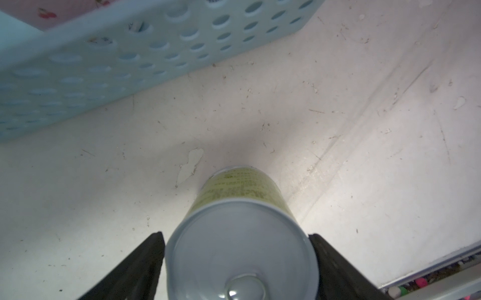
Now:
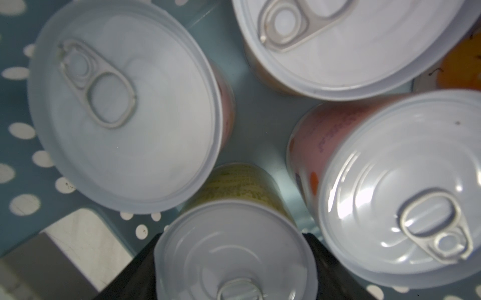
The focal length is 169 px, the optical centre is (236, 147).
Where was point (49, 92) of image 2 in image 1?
out of view
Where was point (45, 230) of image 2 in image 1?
out of view
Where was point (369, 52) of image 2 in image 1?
out of view
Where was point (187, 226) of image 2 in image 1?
moved
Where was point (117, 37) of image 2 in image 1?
out of view
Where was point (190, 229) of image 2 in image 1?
moved
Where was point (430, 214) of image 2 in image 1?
out of view
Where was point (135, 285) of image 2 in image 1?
on the gripper
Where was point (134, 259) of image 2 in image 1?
on the gripper
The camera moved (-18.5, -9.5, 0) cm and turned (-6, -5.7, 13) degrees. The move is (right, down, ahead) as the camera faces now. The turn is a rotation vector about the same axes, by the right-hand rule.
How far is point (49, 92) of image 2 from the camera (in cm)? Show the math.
Same point in image 1: out of view, so can't triangulate
Estimated depth ≈ 6.5 cm
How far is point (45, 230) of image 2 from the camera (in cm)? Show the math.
Same point in image 1: out of view, so can't triangulate
Estimated depth ≈ 7.2 cm
